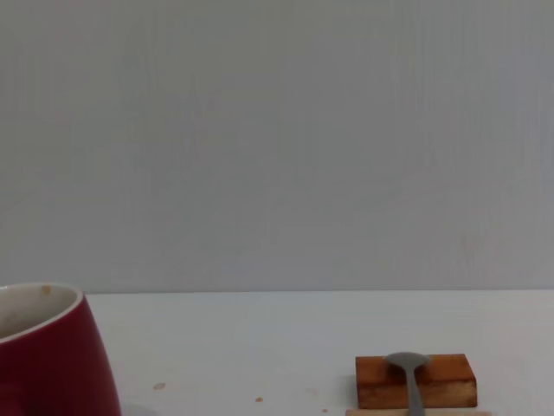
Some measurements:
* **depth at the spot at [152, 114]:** 17.5 inches.
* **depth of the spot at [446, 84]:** 15.7 inches.
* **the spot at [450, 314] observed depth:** 15.2 inches.
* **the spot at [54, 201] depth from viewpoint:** 19.3 inches.
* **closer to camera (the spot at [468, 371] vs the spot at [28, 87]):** The spot at [468, 371].
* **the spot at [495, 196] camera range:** 16.3 inches.
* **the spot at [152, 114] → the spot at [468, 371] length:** 12.4 inches.
